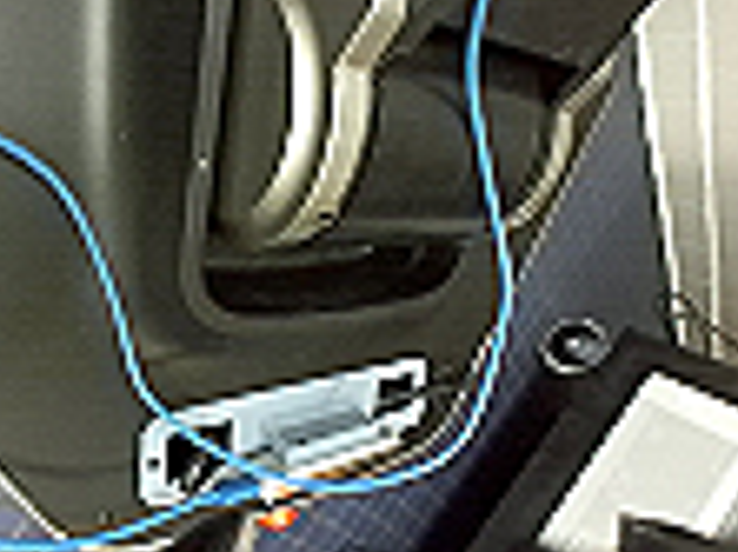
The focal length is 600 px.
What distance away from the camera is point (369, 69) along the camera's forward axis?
221mm

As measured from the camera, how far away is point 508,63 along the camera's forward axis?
288 mm

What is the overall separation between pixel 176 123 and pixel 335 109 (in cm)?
7.3

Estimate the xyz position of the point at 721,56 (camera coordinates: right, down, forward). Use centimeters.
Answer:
(62.7, -39.1, 114.2)

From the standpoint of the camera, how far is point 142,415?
28.7 centimetres

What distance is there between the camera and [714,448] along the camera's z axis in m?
1.046

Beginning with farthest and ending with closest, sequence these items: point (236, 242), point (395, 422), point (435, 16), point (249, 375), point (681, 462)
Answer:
point (681, 462) → point (395, 422) → point (249, 375) → point (236, 242) → point (435, 16)

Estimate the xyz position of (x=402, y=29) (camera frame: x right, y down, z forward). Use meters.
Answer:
(0.011, -0.085, 0.212)

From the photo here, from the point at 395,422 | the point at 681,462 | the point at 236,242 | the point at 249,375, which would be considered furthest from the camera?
the point at 681,462

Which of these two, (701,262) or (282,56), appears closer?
(282,56)

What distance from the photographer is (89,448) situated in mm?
270

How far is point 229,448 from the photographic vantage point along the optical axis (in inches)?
12.82

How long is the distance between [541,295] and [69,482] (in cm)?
111.6

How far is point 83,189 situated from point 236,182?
66mm

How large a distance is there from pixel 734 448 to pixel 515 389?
41.1 cm

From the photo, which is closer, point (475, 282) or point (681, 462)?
point (475, 282)

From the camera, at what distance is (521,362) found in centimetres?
129.9

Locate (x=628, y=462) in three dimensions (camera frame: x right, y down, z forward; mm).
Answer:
(459, 332, 1081)

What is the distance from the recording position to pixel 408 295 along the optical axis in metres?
0.378

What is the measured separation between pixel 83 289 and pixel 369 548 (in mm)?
1008

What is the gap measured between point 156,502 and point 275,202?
0.176 meters

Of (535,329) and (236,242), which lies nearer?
(236,242)

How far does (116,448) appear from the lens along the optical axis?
0.280 metres
